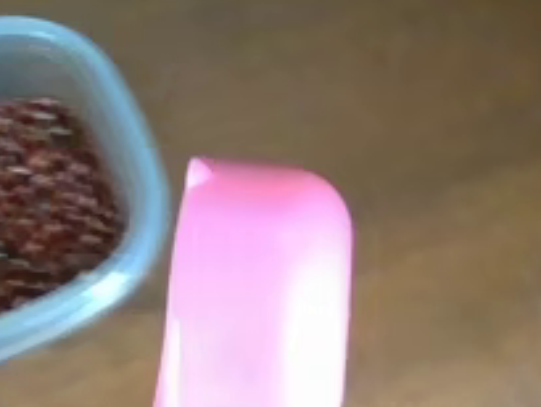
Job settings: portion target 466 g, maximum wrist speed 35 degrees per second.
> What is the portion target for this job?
The portion target is 466 g.
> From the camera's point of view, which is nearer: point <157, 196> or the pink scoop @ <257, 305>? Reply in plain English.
For point <157, 196> versus the pink scoop @ <257, 305>, closer to the camera is the pink scoop @ <257, 305>.
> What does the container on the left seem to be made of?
It seems to be made of clear plastic.
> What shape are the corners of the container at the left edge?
Rounded
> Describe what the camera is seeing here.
A smooth pink object reaches up from the bottom of the view, over a brown surface. To its left is part of a clear, bluish container holding small dark reddish-brown pieces. The picture is somewhat blurry.
